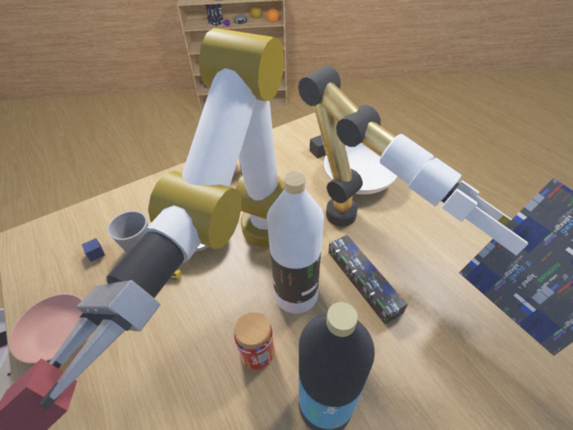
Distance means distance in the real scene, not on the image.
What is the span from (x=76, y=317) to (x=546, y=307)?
2.659ft

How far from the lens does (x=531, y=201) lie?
539mm

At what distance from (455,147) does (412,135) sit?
29.2cm

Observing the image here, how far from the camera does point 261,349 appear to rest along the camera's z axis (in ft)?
1.882

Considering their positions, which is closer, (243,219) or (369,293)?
(369,293)

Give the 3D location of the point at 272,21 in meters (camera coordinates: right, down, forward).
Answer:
(-0.091, -1.256, 2.345)

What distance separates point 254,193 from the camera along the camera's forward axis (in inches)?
28.21

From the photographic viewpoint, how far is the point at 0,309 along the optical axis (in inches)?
56.96

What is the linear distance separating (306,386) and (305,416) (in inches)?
5.37

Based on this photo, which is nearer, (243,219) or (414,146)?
(414,146)

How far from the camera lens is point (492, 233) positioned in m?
0.528

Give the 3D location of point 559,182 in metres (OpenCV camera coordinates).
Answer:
(0.390, -0.047, 0.517)

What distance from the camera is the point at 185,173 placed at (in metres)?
0.495

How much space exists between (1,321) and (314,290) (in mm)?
1520

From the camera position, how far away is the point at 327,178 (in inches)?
37.84

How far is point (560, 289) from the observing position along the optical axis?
0.522 m

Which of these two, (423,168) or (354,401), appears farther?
(423,168)
